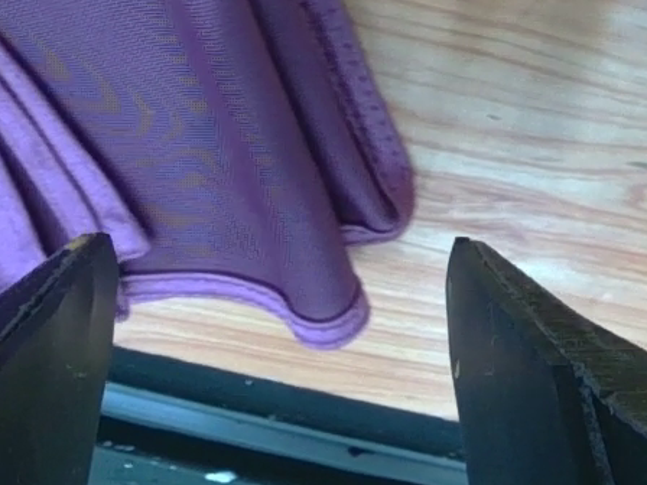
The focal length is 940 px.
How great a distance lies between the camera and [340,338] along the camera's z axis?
0.207m

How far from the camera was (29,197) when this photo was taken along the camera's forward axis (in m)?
0.195

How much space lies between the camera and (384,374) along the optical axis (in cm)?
21.8

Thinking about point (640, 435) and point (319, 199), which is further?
point (319, 199)

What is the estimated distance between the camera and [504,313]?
0.115 metres

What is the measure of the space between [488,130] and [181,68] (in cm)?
5.7

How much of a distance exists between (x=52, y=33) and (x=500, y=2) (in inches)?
3.14

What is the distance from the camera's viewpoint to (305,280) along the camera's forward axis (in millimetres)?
192

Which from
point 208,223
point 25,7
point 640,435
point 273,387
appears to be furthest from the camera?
point 273,387

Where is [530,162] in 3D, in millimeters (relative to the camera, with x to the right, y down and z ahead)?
(38, -15, 174)

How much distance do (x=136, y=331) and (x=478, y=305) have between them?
0.373 feet

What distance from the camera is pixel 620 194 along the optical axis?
0.576 ft

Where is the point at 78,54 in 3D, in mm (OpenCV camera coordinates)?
(-45, -35, 168)

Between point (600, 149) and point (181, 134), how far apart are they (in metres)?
0.077

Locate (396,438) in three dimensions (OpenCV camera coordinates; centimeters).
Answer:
(1.7, 4.7, 23.6)

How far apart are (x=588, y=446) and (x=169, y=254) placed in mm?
131

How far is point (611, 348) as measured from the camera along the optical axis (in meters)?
0.104

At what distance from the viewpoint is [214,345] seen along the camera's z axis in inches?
8.71

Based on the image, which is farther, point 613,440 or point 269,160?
point 269,160

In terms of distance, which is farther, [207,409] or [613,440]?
[207,409]

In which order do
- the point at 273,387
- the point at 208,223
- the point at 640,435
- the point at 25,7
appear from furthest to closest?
the point at 273,387 > the point at 208,223 > the point at 25,7 > the point at 640,435

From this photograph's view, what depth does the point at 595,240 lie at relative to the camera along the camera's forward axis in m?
0.184

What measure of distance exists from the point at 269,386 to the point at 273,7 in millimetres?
105
